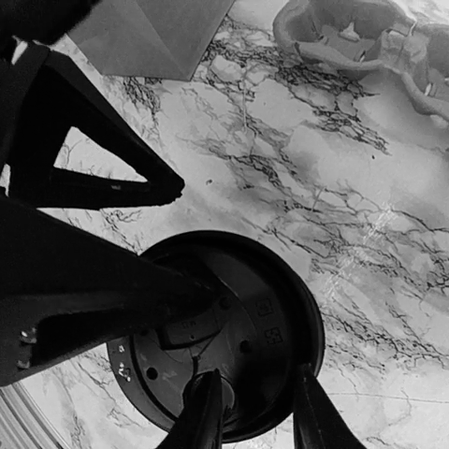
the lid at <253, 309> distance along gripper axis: 0.9 inches
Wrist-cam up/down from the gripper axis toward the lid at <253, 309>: Up
